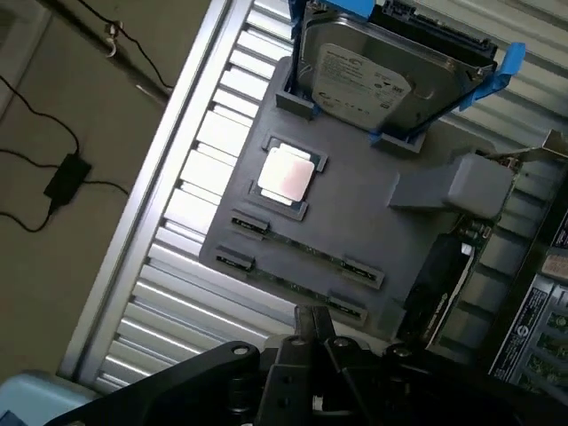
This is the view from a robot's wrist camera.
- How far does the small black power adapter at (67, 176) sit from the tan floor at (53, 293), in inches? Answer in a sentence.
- The real-world distance between the tan floor at (53, 293) and the small black power adapter at (67, 176) is approximately 16.0 inches.
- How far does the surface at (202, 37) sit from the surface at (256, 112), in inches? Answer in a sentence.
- The real-world distance between the surface at (256, 112) and the surface at (202, 37) is approximately 3.4 inches.
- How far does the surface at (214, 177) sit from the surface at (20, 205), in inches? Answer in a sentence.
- The real-world distance between the surface at (20, 205) and the surface at (214, 177) is approximately 46.8 inches.
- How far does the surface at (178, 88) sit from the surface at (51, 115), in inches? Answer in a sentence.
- The real-world distance between the surface at (51, 115) and the surface at (178, 88) is approximately 43.6 inches.
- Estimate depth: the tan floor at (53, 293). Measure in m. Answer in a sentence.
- The tan floor at (53, 293) is at a depth of 1.190 metres.
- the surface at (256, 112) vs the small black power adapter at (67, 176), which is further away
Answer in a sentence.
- Checking the surface at (256, 112) against the small black power adapter at (67, 176), the farther from the camera turns out to be the small black power adapter at (67, 176).
